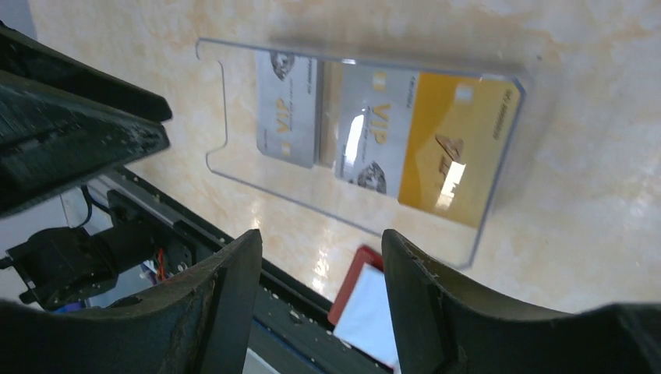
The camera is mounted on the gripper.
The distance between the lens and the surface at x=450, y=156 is 19.3 cm.
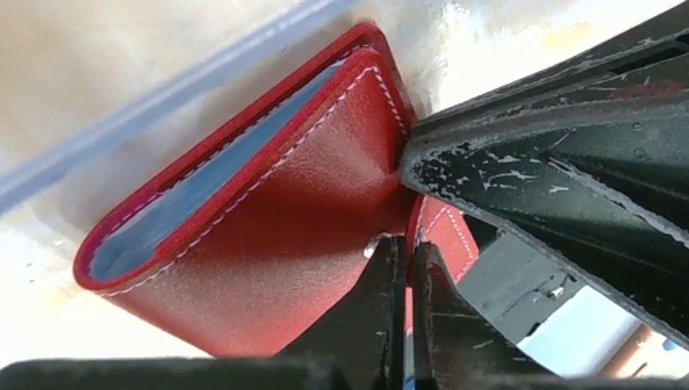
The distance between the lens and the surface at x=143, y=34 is 10.3 cm.
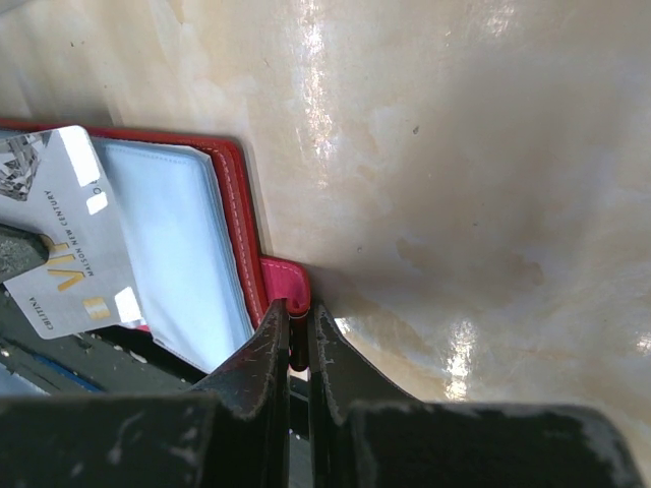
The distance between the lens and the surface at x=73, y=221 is 16.1 cm.
